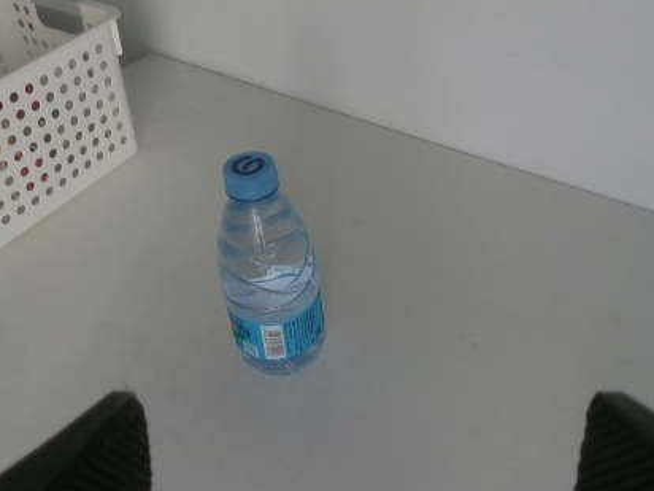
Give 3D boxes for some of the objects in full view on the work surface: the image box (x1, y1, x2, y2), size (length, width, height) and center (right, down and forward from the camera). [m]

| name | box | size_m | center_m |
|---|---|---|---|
| clear plastic water bottle | [219, 151, 325, 375] | [0.058, 0.030, 0.167] | [-0.035, 0.024, 0.453] |

